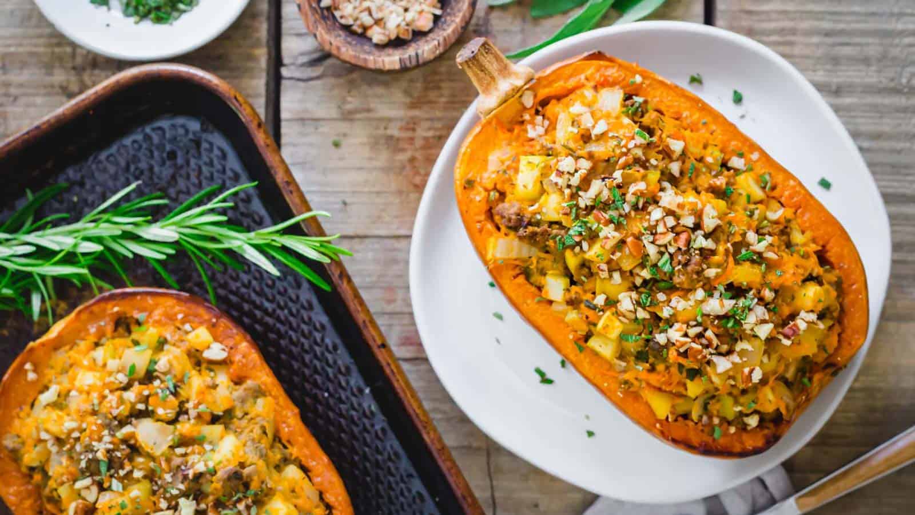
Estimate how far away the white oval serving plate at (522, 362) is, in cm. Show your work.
Opposite edges: (409, 260), (890, 260)
True size ≈ 23.0 cm
Size in pixels = 890 - 409 = 481 px
Focal length ≈ 1550 px
Depth = focal length * true size / size in pixels = 1550 * 23.0 / 481 = 74.1 cm
